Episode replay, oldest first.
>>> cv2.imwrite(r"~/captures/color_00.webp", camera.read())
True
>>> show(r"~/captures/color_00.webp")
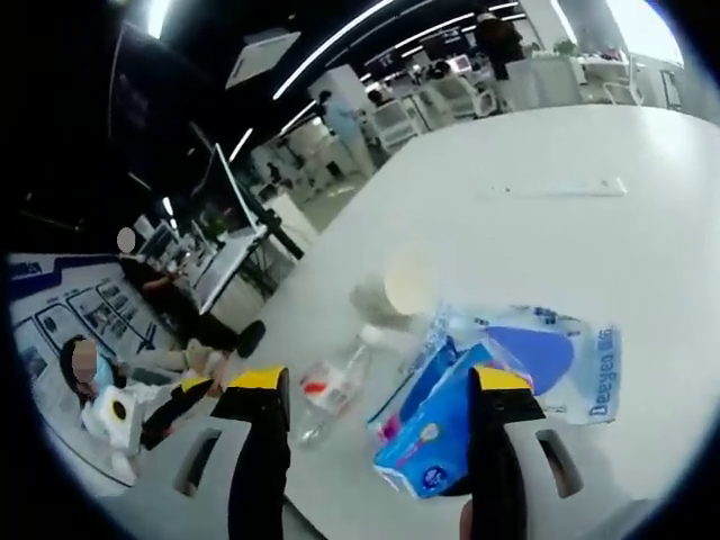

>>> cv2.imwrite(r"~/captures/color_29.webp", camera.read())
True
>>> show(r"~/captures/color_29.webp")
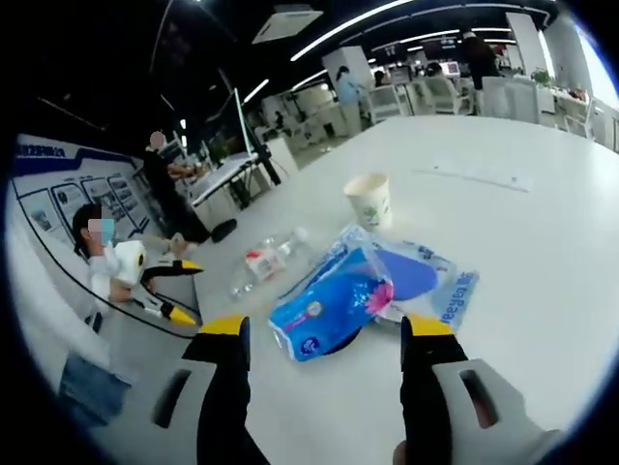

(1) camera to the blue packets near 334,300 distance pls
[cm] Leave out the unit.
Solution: 21.8
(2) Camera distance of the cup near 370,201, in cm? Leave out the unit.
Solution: 30.6
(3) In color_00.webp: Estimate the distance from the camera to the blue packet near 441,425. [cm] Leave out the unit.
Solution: 15.3
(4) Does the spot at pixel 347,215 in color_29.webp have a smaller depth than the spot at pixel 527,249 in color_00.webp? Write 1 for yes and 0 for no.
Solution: 0
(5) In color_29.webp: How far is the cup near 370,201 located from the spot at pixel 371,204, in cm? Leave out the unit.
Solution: 0.7
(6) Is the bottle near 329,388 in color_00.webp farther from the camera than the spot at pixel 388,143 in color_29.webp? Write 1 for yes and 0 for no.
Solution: 0
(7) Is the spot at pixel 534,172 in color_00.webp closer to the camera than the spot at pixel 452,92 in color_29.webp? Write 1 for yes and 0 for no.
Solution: 1
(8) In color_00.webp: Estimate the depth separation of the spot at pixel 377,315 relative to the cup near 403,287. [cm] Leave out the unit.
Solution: 5.7
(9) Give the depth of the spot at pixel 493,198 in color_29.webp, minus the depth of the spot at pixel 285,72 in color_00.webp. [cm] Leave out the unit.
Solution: -288.2
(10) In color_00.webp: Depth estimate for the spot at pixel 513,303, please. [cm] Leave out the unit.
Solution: 24.1
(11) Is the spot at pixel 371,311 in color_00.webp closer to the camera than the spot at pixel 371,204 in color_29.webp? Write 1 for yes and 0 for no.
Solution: 0
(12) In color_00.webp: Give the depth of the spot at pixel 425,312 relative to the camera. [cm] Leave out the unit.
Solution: 30.8
